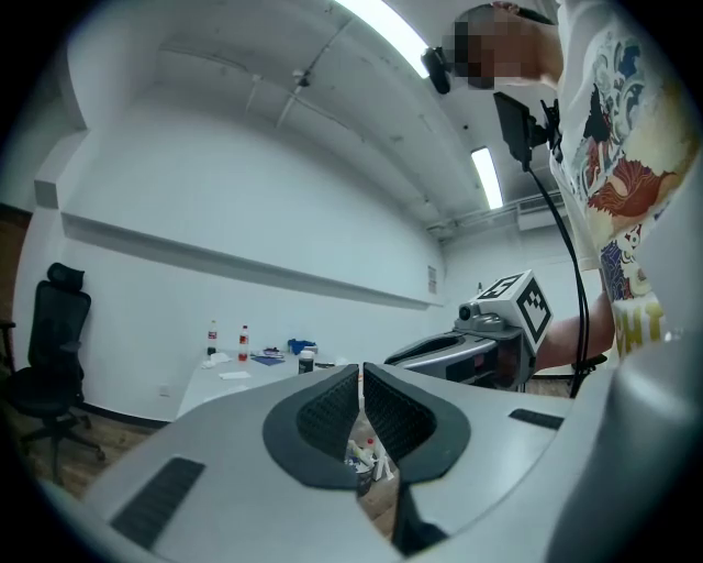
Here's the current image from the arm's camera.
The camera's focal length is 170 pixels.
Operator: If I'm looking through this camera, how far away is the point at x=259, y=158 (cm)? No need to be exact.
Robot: Roughly 129 cm from the viewpoint.
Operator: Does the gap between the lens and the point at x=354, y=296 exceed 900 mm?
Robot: yes
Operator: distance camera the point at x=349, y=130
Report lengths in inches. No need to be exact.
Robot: 57 in.
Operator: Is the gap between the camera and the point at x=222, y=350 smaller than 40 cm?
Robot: no
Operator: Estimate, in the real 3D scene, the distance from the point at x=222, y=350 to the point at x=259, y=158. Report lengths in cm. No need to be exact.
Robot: Somewhere around 178 cm.
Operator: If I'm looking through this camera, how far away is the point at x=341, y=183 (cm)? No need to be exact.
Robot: Roughly 192 cm.
